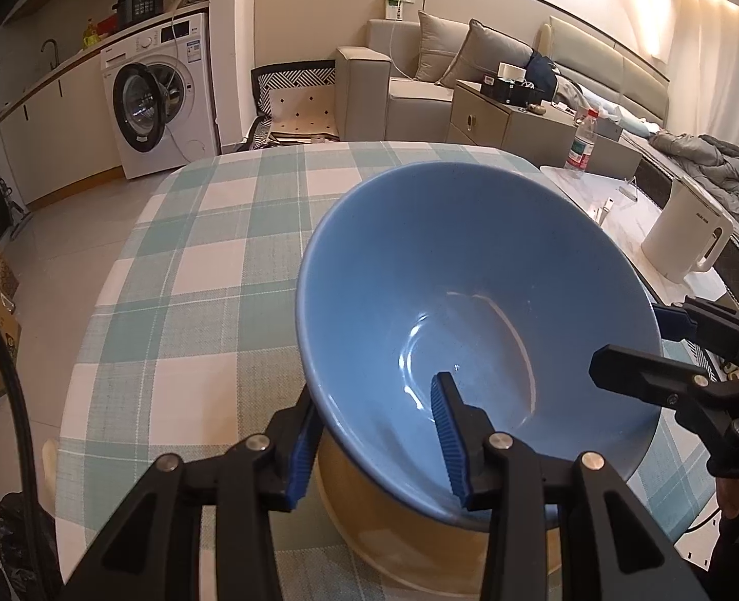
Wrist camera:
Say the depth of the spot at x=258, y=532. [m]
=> About 0.048 m.
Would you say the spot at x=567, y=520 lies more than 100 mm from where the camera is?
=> No.
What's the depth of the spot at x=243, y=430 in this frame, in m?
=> 0.190 m, roughly.
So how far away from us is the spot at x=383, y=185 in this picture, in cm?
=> Somewhere near 14.0 cm.
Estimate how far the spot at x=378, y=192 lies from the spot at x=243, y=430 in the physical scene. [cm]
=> Roughly 17.3 cm.
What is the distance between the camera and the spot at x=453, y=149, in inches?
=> Close to 20.5 in.
